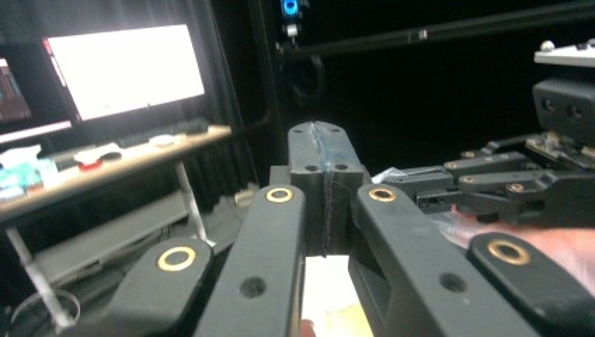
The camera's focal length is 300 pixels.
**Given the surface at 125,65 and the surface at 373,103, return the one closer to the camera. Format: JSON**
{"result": "surface at 373,103"}

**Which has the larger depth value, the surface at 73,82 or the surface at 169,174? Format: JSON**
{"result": "surface at 169,174"}

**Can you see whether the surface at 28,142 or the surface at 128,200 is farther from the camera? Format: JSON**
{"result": "surface at 128,200"}

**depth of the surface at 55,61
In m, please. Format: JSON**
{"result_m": 1.23}

